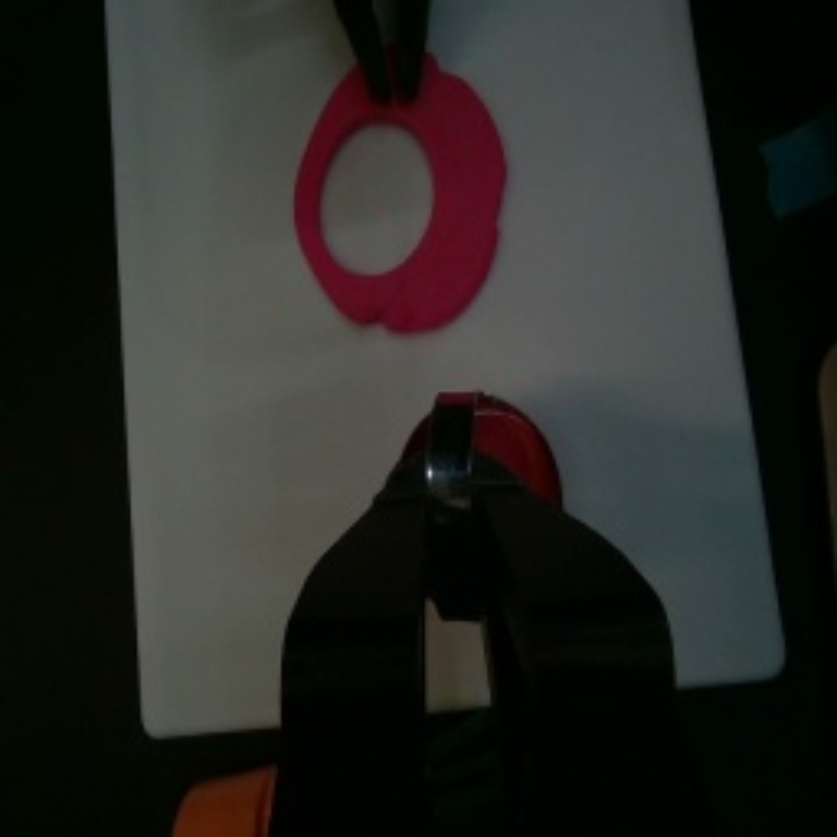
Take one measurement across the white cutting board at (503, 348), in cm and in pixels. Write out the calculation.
Actual size ≈ 27.3 cm
Edge pixels: (124, 368), (738, 336)
Size in the image = √((738 - 124)² + (368 - 336)²) = 615 px
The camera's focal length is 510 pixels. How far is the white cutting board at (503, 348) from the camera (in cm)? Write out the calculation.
Depth = focal length · actual size / size in the image = 510 · 27.3 / 615 = 22.6 cm
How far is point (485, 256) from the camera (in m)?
0.219
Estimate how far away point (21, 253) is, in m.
0.262
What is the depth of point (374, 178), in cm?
23.1
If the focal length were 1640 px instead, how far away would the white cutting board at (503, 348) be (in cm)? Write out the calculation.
Depth = focal length · actual size / size in the image = 1640 · 27.3 / 615 = 72.8 cm
